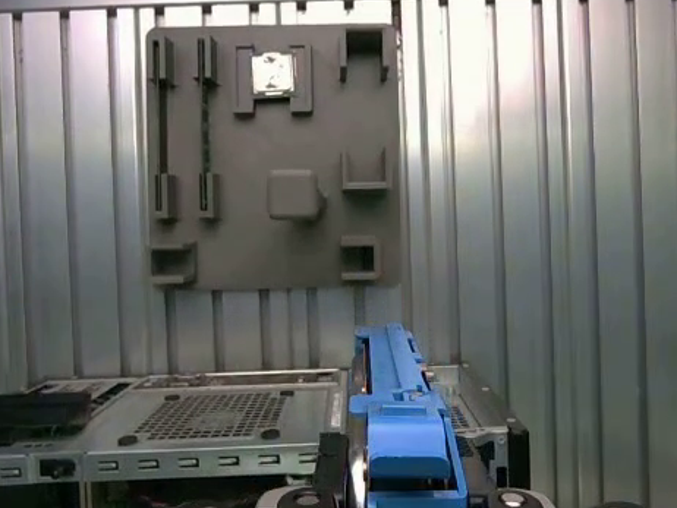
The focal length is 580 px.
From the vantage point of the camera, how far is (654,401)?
48.2 centimetres

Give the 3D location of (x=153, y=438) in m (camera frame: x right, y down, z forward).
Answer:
(-0.106, 0.106, 0.339)

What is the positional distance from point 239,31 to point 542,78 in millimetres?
256

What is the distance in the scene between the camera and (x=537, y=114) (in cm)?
47.7

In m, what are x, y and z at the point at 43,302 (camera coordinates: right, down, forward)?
(-0.247, 0.040, 0.495)

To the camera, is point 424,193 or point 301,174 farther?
point 424,193

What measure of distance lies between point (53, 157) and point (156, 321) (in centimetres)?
16.1

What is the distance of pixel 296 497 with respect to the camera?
0.374ft

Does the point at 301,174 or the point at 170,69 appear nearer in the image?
the point at 301,174

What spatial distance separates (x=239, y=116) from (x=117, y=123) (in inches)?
4.06

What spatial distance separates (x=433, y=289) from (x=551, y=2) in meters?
0.26

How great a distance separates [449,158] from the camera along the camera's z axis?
0.48m

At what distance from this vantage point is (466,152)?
47.9 centimetres

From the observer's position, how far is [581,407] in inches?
19.06

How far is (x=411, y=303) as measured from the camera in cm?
48.5

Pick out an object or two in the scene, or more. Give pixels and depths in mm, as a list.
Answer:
- disk (400, 404): 143 mm
- case (219, 410): 385 mm

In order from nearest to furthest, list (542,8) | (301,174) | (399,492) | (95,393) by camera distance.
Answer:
(399,492), (301,174), (95,393), (542,8)

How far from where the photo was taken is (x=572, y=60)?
0.47 m
